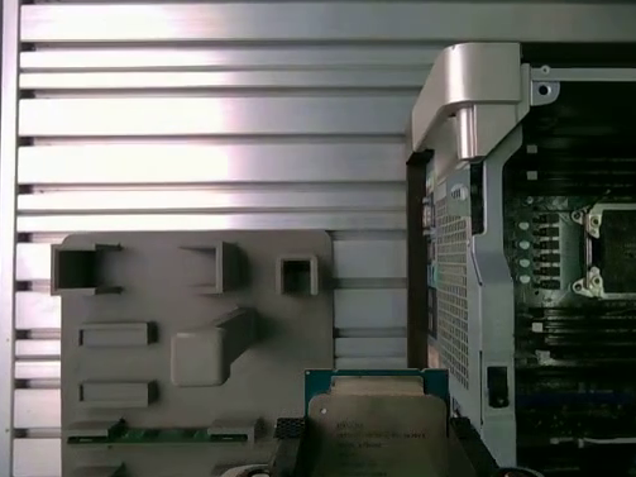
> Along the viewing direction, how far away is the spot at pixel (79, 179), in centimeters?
42.5
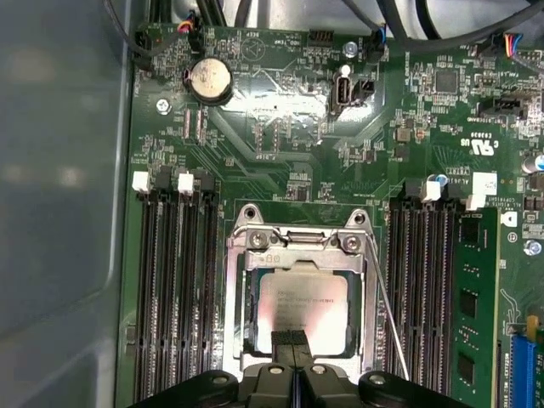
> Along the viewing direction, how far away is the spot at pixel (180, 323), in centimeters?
16.6
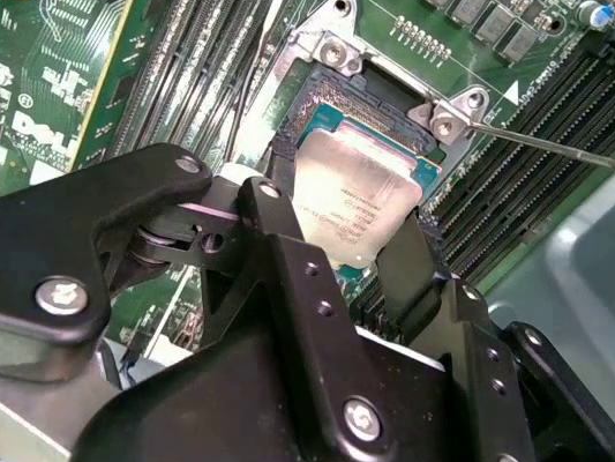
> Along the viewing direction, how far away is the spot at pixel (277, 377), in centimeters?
7.0
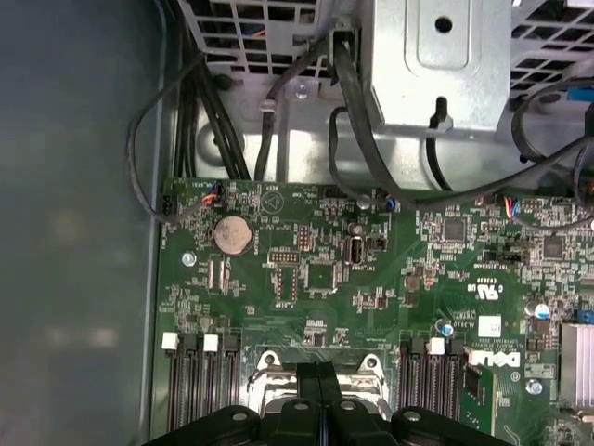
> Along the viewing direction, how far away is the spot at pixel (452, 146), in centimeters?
22.1
